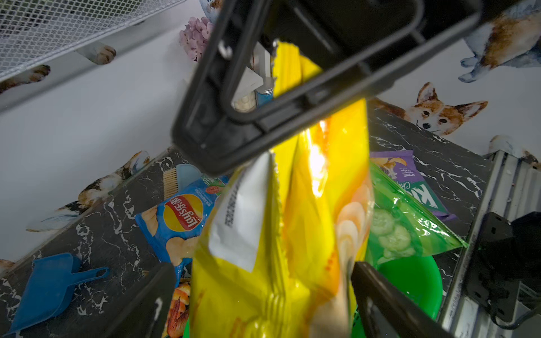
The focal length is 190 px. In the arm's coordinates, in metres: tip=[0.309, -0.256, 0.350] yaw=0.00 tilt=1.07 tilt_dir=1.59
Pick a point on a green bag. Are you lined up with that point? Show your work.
Green bag: pixel (408, 233)
Going straight down, the gripper lands at: (271, 296)
Offset right in the picture ~ 0.190 m
Offset up in the picture ~ 0.061 m
Picture right, in the arm's axes = (cos(yaw), sin(yaw)) = (cos(0.00), sin(0.00)) = (1.000, 0.000)
Picture up, in the arm's axes = (-sin(yaw), cos(yaw)) = (0.000, 1.000)
Move = offset right * picture right + offset up * picture up = 0.190 * (1.000, 0.000) + 0.061 * (0.000, 1.000) = (0.190, 0.061) m
New position = tip + move = (0.309, -0.256) + (0.190, 0.061) = (0.499, -0.195) m
Length of the move = sqrt(0.190**2 + 0.061**2) = 0.200 m
Lined up (within 0.02 m)? 0.200 >= 0.02, so no
